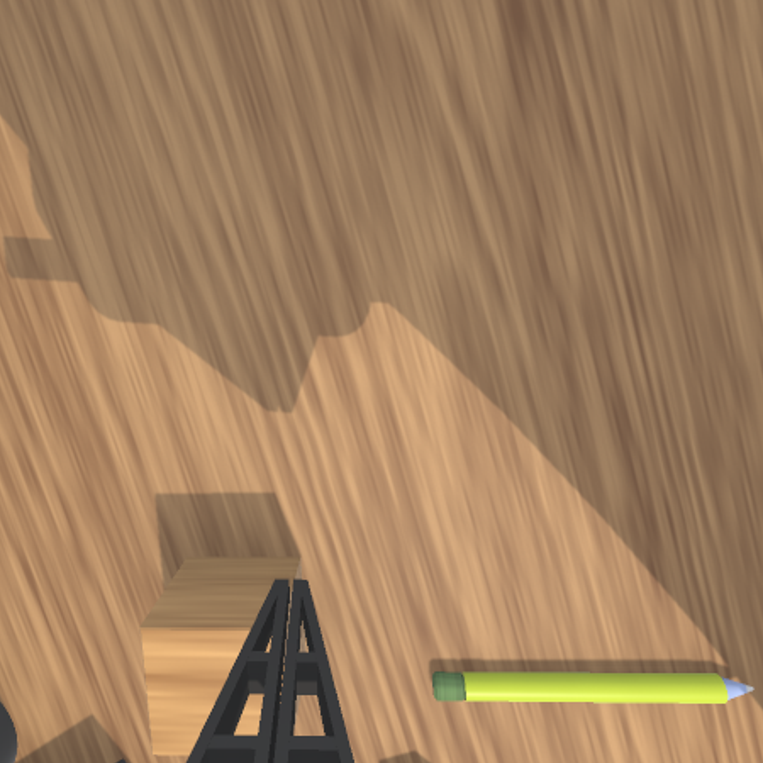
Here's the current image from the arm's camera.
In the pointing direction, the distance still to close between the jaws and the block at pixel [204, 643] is 12 mm.
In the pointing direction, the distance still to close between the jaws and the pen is 29 mm.
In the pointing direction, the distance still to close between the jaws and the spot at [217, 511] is 61 mm.
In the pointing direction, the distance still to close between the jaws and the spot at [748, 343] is 63 mm.
